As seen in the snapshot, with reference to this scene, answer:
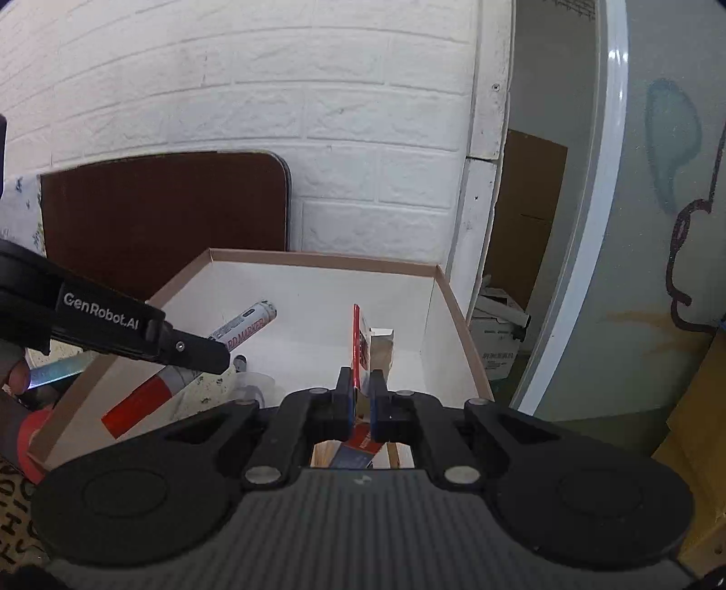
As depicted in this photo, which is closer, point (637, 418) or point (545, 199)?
point (637, 418)

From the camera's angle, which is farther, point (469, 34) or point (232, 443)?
point (469, 34)

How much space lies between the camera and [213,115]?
1.194 ft

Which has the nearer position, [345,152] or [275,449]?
[275,449]

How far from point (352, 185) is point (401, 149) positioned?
0.252ft

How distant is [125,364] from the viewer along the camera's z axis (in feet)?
0.688

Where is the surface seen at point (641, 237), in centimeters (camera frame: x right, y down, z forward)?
(42.4, -9.6, 38.6)

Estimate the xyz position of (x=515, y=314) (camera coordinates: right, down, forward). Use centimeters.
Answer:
(51.0, 5.0, 107.8)

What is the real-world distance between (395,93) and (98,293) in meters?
0.389

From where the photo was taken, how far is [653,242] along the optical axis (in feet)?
1.273

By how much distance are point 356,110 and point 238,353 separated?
12.79 inches

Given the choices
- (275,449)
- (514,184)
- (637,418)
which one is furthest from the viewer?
(514,184)

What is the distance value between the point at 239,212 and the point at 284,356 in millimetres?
179

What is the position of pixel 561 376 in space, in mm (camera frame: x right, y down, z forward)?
(326, 129, 488)

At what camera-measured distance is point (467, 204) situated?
39.4 cm

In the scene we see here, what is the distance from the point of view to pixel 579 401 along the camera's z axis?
52.4 cm

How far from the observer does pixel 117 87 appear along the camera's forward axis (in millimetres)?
329

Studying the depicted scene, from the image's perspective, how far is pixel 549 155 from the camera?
3.904 feet

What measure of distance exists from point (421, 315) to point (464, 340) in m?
0.137

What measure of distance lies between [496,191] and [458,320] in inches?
8.14

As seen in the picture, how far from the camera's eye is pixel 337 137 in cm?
38.0

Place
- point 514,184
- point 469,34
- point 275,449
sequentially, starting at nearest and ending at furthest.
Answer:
point 275,449 < point 469,34 < point 514,184

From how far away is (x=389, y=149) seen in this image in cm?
38.5
